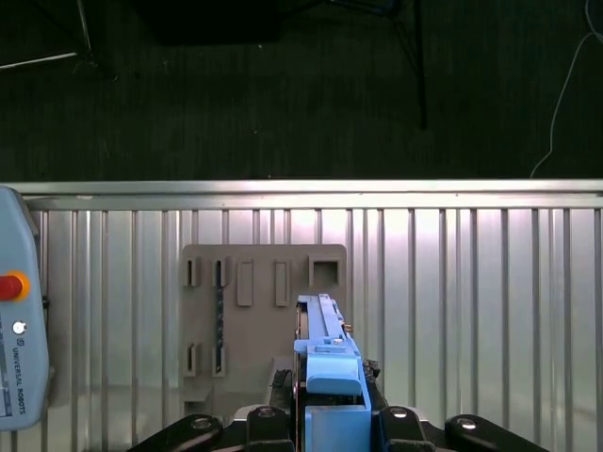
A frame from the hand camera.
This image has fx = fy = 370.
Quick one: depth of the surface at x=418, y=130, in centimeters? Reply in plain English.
The surface at x=418, y=130 is at a depth of 129.0 centimetres.
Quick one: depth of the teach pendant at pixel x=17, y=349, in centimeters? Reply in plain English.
The teach pendant at pixel x=17, y=349 is at a depth of 44.0 centimetres.
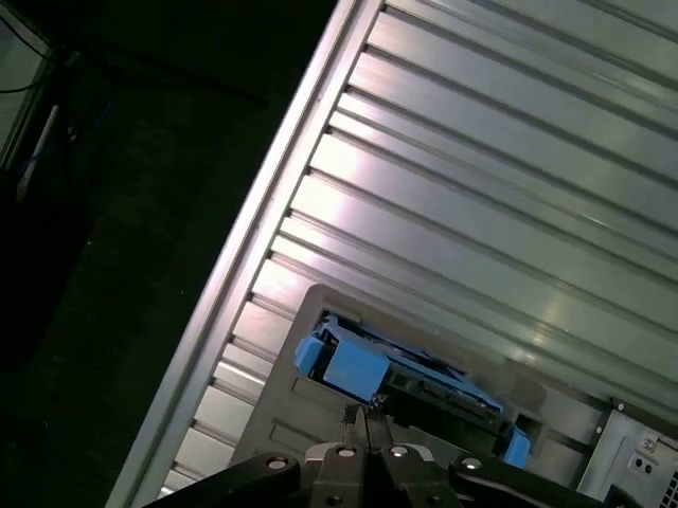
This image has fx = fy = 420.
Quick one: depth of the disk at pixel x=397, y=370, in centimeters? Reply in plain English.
The disk at pixel x=397, y=370 is at a depth of 20.4 centimetres.
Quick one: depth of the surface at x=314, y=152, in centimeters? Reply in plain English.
The surface at x=314, y=152 is at a depth of 36.5 centimetres.
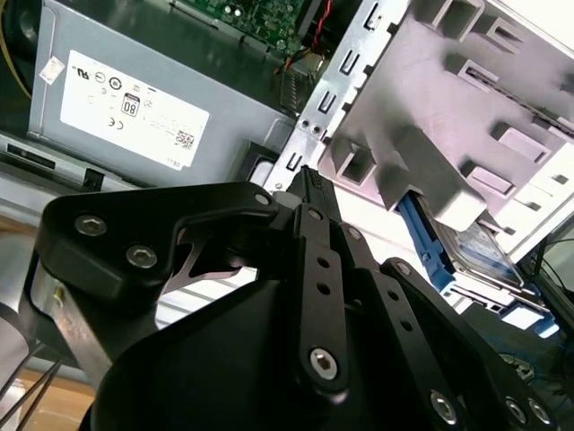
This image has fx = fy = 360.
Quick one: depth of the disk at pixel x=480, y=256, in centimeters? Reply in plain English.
The disk at pixel x=480, y=256 is at a depth of 30.5 centimetres.
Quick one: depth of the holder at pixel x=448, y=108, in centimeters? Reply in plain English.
The holder at pixel x=448, y=108 is at a depth of 34.6 centimetres.
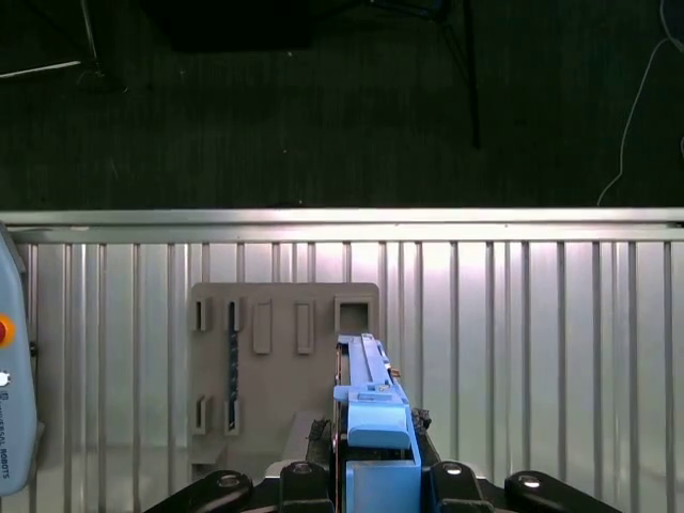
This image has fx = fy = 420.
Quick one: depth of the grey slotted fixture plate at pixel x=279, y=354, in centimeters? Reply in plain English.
The grey slotted fixture plate at pixel x=279, y=354 is at a depth of 46.1 centimetres.
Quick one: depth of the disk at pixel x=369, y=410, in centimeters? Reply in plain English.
The disk at pixel x=369, y=410 is at a depth of 12.0 centimetres.
